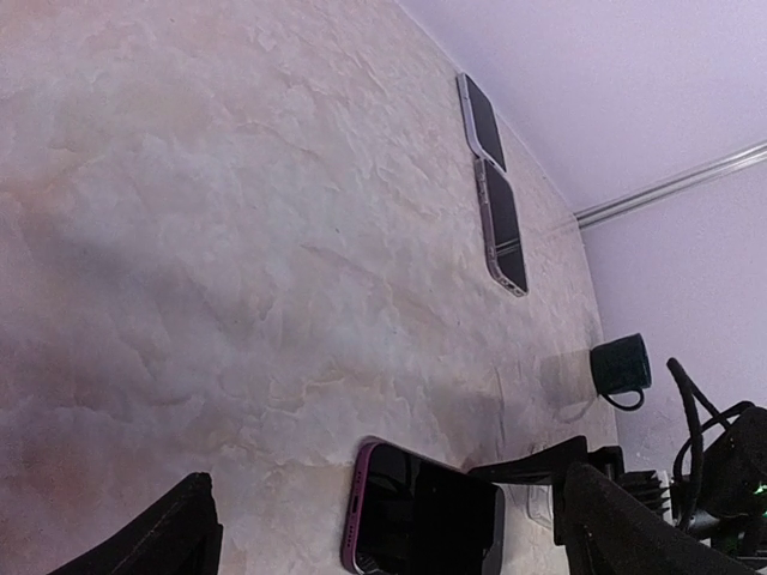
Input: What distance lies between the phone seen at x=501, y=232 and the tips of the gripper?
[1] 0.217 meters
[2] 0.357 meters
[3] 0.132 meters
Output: [2]
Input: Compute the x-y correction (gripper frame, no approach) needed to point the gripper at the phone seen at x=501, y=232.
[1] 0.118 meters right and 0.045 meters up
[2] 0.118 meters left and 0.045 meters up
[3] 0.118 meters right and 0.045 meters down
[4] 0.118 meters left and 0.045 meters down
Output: [3]
